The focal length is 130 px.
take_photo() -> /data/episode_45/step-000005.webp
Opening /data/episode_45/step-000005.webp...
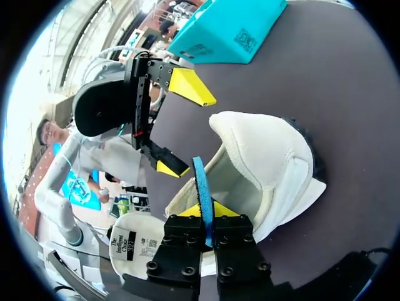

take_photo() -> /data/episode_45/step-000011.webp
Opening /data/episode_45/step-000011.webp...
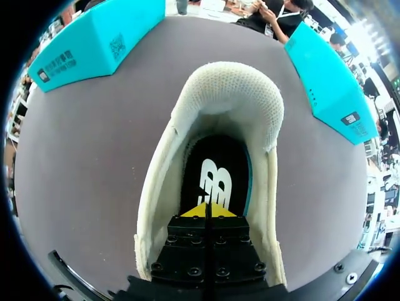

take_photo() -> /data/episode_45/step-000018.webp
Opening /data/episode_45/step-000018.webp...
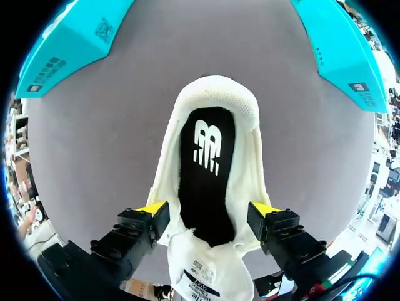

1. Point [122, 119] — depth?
About 159 mm
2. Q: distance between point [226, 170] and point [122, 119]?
About 164 mm
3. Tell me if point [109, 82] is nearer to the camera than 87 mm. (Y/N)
N
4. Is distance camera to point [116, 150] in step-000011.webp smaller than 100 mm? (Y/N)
N
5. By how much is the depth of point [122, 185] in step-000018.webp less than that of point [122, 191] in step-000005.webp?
1684 mm
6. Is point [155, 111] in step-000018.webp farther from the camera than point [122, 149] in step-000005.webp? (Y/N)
N
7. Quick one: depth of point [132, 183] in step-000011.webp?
About 131 mm
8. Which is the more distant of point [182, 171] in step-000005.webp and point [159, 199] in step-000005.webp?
Point [159, 199] in step-000005.webp
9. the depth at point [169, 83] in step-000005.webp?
About 93 mm
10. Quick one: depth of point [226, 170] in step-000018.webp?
About 148 mm
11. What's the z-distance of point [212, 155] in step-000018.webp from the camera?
About 147 mm
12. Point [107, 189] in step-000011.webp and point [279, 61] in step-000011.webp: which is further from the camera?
Point [279, 61] in step-000011.webp
